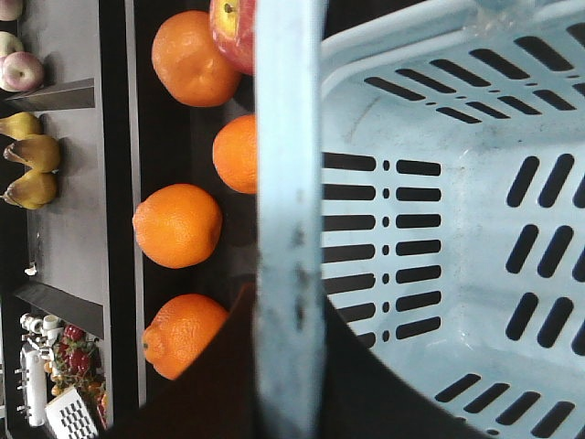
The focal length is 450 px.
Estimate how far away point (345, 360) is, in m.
0.08
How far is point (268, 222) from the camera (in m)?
0.08
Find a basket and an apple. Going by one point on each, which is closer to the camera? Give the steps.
Basket: at (453, 104), depth: about 24.7 cm
Apple: at (23, 72), depth: about 92.2 cm
Depths: 24.7 < 92.2
Answer: basket
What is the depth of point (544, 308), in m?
0.27
